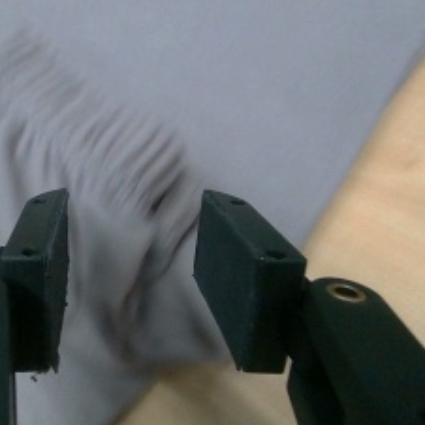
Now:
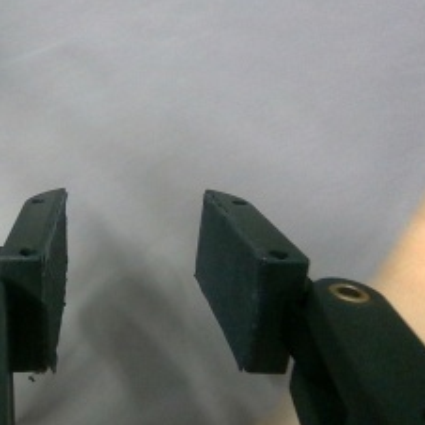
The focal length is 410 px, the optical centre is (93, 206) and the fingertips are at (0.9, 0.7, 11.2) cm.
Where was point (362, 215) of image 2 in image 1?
[301, 192]
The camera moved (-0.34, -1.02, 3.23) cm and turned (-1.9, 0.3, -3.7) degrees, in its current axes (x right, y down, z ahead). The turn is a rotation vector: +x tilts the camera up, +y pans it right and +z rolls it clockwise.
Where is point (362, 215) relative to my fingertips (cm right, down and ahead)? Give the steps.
In image 1: (301, 192)
Lens distortion: small
Corrected for the turn = (301, 192) rotated by (1.9, -0.3, 3.7) degrees = (299, 192)
Parallax in x = 299 - 362 = -63 px
Pixels from centre = 299 - 93 = 206 px
Depth = (focal length · move right - pixels from centre · move ahead) / parallax = (410 · (-0.34) - 206 · 3.23) / (-63) = (-139.4 - 665.38) / (-63) = -804.78 / (-63) = 12.8 cm
Right of the camera = (x - centre x) · depth / focal length = (362 - 93) · 12.8 / 410 = 8.4 cm
Down from the camera = (y - centre y) · depth / focal length = (215 - 206) · 12.8 / 410 = 0.3 cm
From the fingertips = (right, down, depth) - fingertips = (8.4, 0.3, 12.8) - (0.9, 0.7, 11.2) = (7.5, -0.4, 1.6) cm
Would closing now pinch that exact spot? no
